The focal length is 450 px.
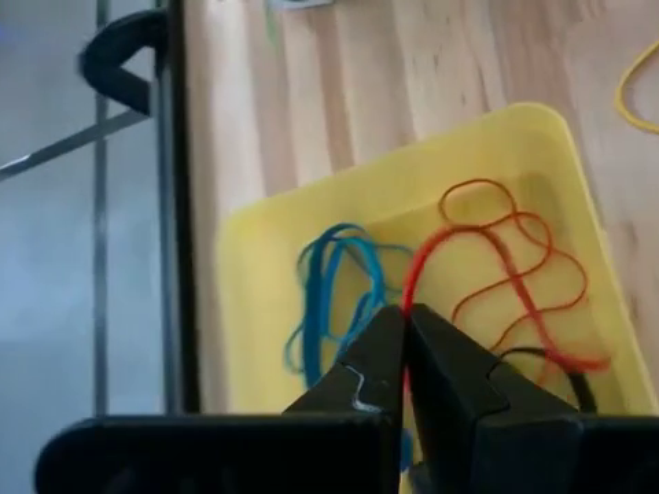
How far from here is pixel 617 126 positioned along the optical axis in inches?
8.55

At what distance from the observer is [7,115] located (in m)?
2.48

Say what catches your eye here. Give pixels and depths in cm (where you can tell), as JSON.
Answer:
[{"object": "red rubber band", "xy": [500, 240]}, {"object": "bin", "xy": [249, 261], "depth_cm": 27.4}]

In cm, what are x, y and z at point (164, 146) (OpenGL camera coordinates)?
(-13.1, 8.1, -37.0)

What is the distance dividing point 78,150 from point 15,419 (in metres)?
1.23

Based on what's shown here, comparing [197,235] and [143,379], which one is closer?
[197,235]

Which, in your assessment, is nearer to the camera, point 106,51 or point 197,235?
point 197,235

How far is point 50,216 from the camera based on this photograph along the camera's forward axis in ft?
7.09

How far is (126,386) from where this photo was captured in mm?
1753

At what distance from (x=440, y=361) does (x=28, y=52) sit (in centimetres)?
305.3

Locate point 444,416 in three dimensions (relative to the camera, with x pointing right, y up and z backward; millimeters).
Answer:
(19, -28, -71)

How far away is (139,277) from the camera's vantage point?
1801 millimetres

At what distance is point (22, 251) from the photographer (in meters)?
2.23

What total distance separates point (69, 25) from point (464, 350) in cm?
282.3

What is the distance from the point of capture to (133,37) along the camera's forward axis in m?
0.38

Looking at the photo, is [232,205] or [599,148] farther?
[232,205]

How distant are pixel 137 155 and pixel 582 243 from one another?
1.96 meters

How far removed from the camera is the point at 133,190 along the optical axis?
1.89 metres
